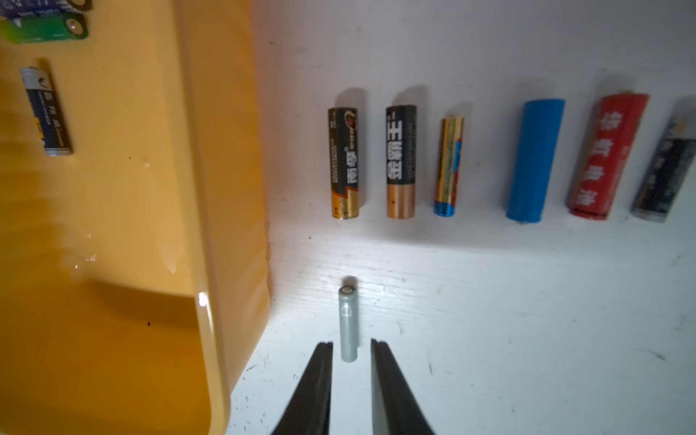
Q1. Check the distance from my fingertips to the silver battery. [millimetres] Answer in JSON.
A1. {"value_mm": 44}

